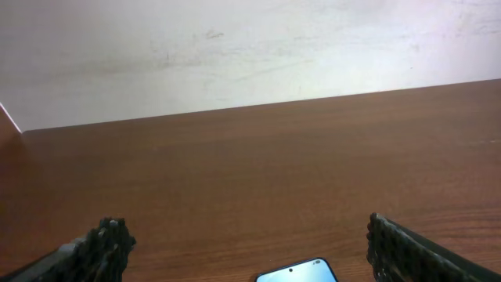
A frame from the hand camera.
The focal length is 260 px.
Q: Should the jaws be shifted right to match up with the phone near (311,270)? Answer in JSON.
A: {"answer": true}
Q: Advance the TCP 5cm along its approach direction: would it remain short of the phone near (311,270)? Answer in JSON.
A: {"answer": true}
